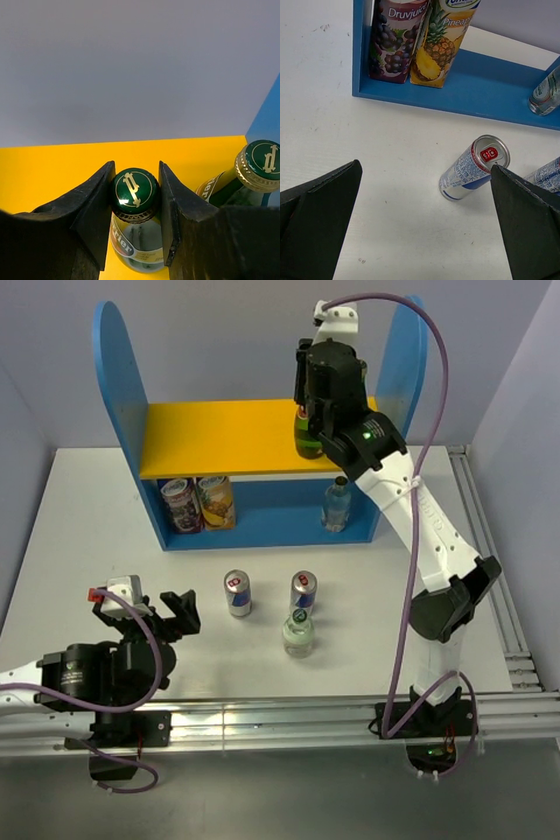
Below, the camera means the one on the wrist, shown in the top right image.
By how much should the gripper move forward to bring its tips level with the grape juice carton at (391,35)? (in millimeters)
266 millimeters.
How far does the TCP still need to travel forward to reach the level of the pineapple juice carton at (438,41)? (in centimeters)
28.4 centimeters.
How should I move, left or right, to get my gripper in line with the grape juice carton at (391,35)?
Left.
